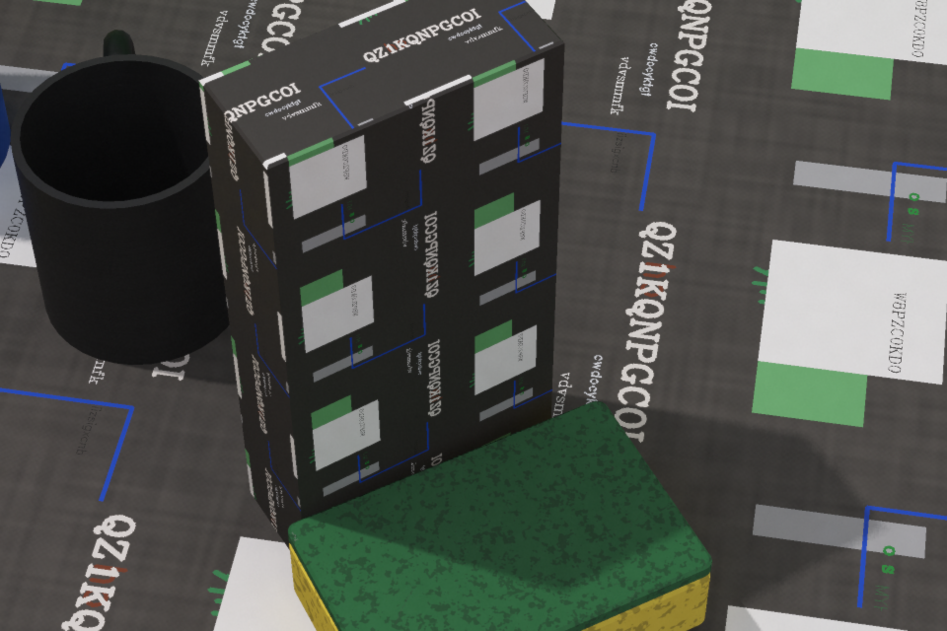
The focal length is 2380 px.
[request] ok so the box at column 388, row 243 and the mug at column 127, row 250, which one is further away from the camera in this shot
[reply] That's the mug.
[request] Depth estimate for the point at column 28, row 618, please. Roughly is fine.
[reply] Roughly 29 inches from the viewpoint.
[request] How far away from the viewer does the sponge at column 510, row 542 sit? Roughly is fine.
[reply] The depth is 28 inches.
